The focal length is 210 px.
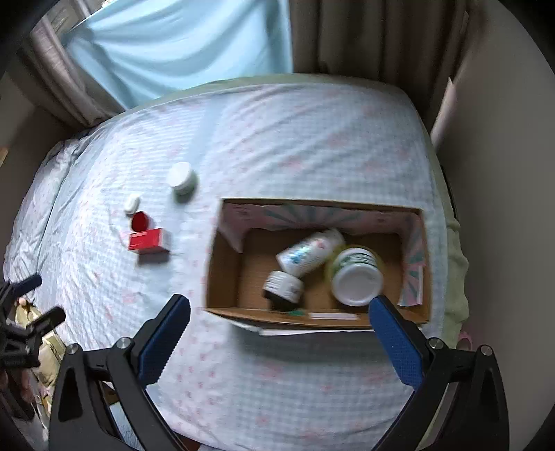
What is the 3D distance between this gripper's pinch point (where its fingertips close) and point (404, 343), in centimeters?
7.9

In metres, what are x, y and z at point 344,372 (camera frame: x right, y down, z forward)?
(0.110, 0.226, 0.289)

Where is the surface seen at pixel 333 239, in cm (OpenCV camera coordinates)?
(8.8, 0.4, 32.9)

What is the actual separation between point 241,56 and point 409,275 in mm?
1015

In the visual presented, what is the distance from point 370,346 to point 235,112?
0.65 meters

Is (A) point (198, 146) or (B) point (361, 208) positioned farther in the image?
(A) point (198, 146)

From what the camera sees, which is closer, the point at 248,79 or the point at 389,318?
the point at 389,318

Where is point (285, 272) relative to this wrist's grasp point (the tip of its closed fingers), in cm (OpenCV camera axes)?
(1.0, 1.9, 19.5)

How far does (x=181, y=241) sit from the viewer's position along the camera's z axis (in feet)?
1.39

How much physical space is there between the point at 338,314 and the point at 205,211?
33.3 cm

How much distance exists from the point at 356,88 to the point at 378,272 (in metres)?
0.56

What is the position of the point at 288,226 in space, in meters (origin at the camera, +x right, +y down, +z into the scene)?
(0.017, -0.018, 0.373)

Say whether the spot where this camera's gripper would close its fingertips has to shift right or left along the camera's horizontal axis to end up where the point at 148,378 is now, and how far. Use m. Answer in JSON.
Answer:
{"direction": "left", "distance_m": 0.054}

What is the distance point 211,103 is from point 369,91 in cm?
49.4

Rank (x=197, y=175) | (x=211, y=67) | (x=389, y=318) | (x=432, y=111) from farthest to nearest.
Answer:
(x=211, y=67), (x=432, y=111), (x=197, y=175), (x=389, y=318)

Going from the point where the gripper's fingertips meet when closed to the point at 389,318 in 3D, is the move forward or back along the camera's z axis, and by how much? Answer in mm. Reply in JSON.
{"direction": "back", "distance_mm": 44}

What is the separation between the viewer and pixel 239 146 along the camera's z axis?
479mm

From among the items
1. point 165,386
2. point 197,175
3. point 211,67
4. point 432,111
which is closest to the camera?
point 165,386

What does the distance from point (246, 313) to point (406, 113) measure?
63.2cm

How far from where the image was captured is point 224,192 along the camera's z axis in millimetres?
444

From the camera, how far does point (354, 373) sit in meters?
0.29

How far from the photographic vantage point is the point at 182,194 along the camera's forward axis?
460 millimetres

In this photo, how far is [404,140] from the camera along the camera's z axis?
0.42 meters

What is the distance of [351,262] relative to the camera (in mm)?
271

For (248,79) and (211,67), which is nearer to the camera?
(248,79)

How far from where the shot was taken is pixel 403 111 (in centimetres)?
45.0

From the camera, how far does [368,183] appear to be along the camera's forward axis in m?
0.40
